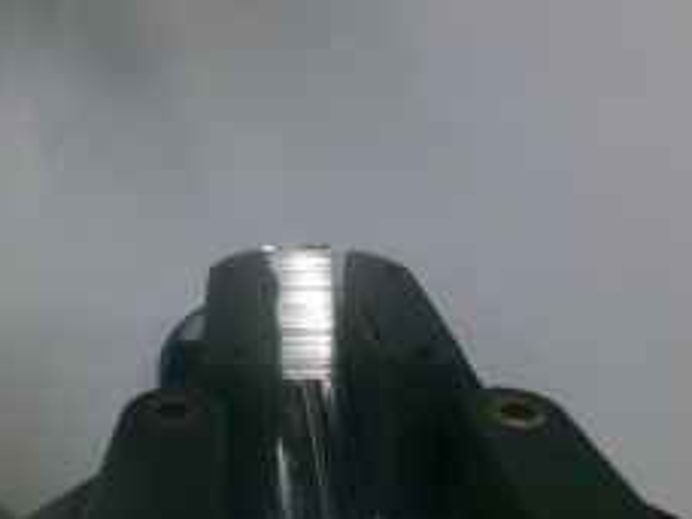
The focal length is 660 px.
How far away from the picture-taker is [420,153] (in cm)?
19.8

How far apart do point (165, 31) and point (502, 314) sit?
0.464ft

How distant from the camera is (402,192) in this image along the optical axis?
0.189m

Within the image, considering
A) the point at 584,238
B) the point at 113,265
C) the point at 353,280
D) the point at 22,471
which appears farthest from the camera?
the point at 584,238

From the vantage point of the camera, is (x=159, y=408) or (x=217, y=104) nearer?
(x=159, y=408)

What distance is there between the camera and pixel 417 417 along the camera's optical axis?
7.3 centimetres

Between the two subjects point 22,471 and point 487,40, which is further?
point 487,40

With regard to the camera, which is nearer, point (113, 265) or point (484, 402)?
point (484, 402)

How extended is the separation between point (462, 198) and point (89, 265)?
10.3 centimetres

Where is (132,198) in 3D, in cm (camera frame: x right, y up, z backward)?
(-5.9, 1.7, -17.7)

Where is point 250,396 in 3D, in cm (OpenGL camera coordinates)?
(-1.1, -1.5, -7.4)

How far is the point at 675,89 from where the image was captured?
0.225m

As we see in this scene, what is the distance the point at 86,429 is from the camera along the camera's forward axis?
140mm

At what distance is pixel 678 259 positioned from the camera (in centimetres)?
18.7

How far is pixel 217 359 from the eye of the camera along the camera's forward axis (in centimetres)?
7.4

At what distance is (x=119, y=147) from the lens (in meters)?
0.186

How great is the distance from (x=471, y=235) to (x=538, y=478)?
12.8cm

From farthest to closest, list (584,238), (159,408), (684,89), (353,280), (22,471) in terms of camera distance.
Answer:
(684,89) → (584,238) → (22,471) → (353,280) → (159,408)

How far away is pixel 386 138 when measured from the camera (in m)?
0.200

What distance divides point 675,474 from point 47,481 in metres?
0.136

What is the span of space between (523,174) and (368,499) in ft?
0.452

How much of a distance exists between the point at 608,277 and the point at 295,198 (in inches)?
3.28

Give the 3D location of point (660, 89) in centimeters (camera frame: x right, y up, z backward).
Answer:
(9.7, 5.3, -22.5)
